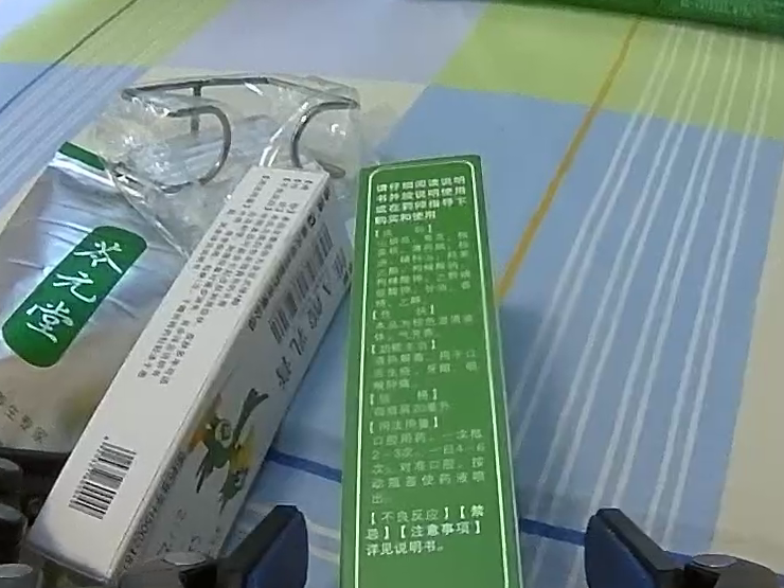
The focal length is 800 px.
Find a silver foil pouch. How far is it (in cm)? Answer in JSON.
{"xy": [66, 302], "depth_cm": 20.2}
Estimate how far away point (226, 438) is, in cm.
18.9
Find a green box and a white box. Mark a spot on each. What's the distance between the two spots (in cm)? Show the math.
Green box: at (431, 387), depth ~ 14.8 cm
White box: at (214, 387), depth ~ 18.3 cm
Offset in the image plane ~ 5.1 cm
Depth offset = 18.3 - 14.8 = 3.5 cm
Straight-line distance = sqrt(offset in the image plane**2 + depth offset**2) = sqrt(5.1**2 + 3.5**2) = 6.2 cm
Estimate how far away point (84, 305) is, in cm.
20.4
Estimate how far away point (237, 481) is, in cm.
19.8
